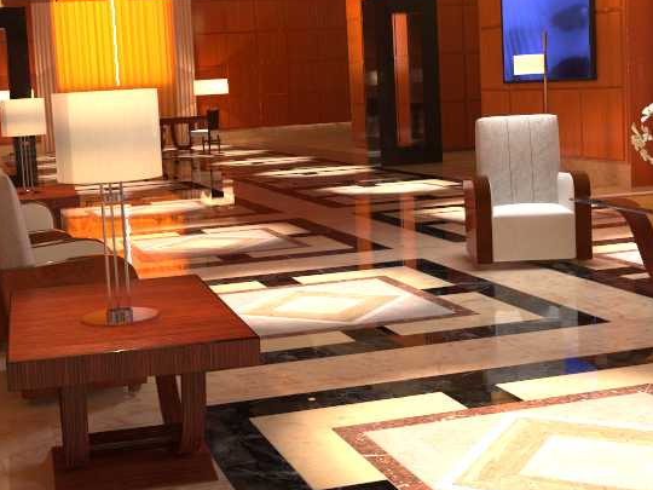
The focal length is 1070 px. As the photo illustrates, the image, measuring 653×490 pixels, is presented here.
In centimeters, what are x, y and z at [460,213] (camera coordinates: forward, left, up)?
(999, -123, 29)

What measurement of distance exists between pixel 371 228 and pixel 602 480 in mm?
5983

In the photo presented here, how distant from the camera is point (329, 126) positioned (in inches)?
1088

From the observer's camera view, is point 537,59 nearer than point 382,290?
No

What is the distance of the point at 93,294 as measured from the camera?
3.89m

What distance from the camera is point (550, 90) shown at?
41.6 ft

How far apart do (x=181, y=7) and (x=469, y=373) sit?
73.7ft

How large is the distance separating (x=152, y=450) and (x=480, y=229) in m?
3.78

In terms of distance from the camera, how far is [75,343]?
314 centimetres

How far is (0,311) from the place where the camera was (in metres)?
5.31

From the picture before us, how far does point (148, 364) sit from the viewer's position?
3.04m

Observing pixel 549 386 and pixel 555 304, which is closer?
pixel 549 386

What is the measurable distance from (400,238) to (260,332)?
3.20 m

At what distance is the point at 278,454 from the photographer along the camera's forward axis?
3.71 metres

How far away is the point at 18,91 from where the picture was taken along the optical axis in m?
13.9

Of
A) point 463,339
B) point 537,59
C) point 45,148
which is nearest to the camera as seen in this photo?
point 463,339

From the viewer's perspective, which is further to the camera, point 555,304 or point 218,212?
point 218,212

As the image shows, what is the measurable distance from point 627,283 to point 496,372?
2.07 meters

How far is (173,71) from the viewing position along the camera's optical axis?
26044 millimetres

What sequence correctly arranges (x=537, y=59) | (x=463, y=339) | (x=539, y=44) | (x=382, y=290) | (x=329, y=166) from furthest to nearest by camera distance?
1. (x=329, y=166)
2. (x=539, y=44)
3. (x=537, y=59)
4. (x=382, y=290)
5. (x=463, y=339)

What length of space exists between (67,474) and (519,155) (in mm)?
4640

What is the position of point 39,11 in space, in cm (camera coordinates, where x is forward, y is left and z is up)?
(2473, 679, 552)

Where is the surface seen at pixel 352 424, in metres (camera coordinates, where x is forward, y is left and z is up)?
(4.01, -0.09, -0.66)
